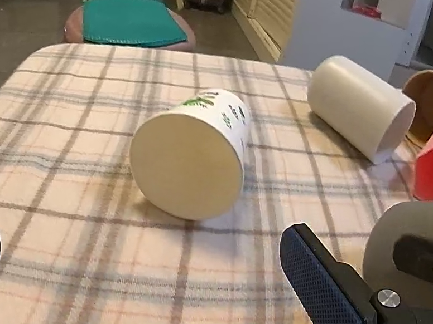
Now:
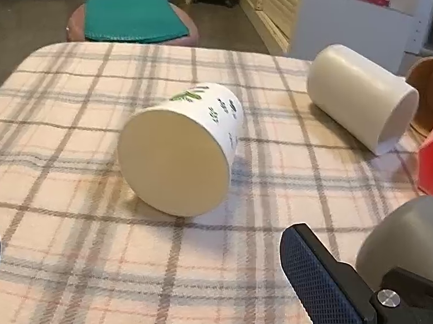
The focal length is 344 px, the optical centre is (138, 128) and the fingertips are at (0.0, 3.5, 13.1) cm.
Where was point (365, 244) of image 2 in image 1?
[365, 248]
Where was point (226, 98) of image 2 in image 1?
[235, 105]
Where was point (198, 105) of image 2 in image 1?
[212, 110]
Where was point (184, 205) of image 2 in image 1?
[195, 208]
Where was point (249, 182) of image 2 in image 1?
[255, 187]
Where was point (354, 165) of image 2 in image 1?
[352, 173]
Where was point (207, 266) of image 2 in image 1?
[218, 269]
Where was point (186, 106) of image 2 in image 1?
[201, 111]
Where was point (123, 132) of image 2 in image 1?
[134, 135]
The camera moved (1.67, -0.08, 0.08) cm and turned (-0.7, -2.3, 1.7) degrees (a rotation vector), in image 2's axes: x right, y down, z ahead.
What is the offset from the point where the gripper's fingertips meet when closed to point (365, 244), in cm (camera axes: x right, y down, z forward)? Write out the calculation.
Match in image 1: (365, 248)
Lens distortion: too large to triangulate
Estimated depth ≈ 15.1 cm
Right of the camera ≈ 12.5 cm
Down from the camera ≈ 6.4 cm
Offset = (right, down, depth) - fingertips = (12.5, 6.4, 15.1) - (0.0, 3.5, 13.1) = (12.5, 2.9, 2.0) cm
Between the fingers? no
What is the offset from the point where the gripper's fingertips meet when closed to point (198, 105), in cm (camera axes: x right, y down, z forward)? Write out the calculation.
Match in image 1: (212, 110)
Lens distortion: small
With the camera's turn undone = (212, 110) rotated by (0.7, 2.3, -1.7) degrees = (226, 103)
Shift in x = 226 - 198 = 28 px
Pixels from centre = 226 - 138 = 88 px
Depth = (focal length * move right - pixels from centre * move ahead) / shift = (344 * 1.67 - 88 * 0.08) / 28 = (574.48 - 7.04) / 28 = 567.44 / 28 = 20.3 cm
Right of the camera = (x - centre x) * depth / focal length = (198 - 138) * 20.3 / 344 = 3.5 cm
Down from the camera = (y - centre y) * depth / focal length = (105 - 128) * 20.3 / 344 = -1.4 cm
Offset = (right, down, depth) - fingertips = (3.5, -1.4, 20.3) - (0.0, 3.5, 13.1) = (3.5, -4.9, 7.2) cm
Between the fingers? no
